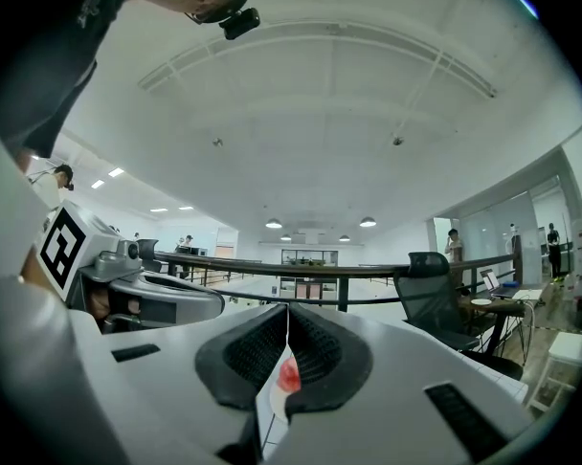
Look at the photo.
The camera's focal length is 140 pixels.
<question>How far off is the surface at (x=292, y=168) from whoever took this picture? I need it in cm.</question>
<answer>Approximately 352 cm.</answer>
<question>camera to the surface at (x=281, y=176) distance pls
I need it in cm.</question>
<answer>Looks like 380 cm.</answer>
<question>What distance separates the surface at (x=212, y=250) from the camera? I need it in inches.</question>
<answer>Depth: 204 in.</answer>
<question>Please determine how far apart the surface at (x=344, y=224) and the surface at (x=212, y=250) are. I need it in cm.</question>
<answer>approx 569 cm</answer>
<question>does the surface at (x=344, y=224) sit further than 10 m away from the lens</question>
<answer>no</answer>
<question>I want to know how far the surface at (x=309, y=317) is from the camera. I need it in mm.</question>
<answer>That's 84 mm.</answer>
